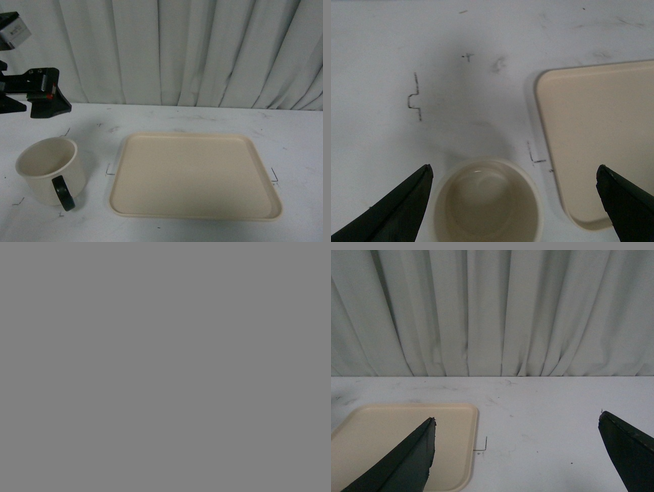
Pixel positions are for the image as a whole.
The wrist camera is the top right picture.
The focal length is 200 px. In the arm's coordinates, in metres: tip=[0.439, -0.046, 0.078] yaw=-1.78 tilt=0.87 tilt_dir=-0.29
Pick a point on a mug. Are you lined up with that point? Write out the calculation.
Mug: at (488, 202)
Where the gripper would land if lowered vertically: (483, 183)
Offset right in the picture: about 0.007 m
Offset up in the picture: about -0.022 m
Picture right, in the arm's axes = (cos(yaw), sin(yaw)) = (cos(-1.78), sin(-1.78)) = (-0.208, -0.978)
Picture up, in the arm's axes = (-sin(yaw), cos(yaw)) = (0.978, -0.208)
Move = offset right * picture right + offset up * picture up = 0.007 * (-0.208, -0.978) + (-0.022) * (0.978, -0.208) = (-0.023, -0.002) m
New position = tip + move = (0.439, -0.046) + (-0.023, -0.002) = (0.416, -0.048) m
Distance to move = sqrt((-0.023)^2 + (-0.002)^2) = 0.023 m
Lined up (within 0.02 m)? 0.023 >= 0.02, so no
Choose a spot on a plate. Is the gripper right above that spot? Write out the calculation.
Plate: at (603, 142)
Where the gripper would land if lowered vertically: (483, 183)
Offset right in the picture: about 0.165 m
Offset up in the picture: about 0.060 m
Picture right, in the arm's axes = (cos(yaw), sin(yaw)) = (cos(-1.78), sin(-1.78)) = (-0.208, -0.978)
Picture up, in the arm's axes = (-sin(yaw), cos(yaw)) = (0.978, -0.208)
Move = offset right * picture right + offset up * picture up = 0.165 * (-0.208, -0.978) + 0.060 * (0.978, -0.208) = (0.024, -0.174) m
New position = tip + move = (0.439, -0.046) + (0.024, -0.174) = (0.463, -0.220) m
Distance to move = sqrt(0.024^2 + (-0.174)^2) = 0.176 m
Lined up (within 0.02 m)? 0.176 >= 0.02, so no
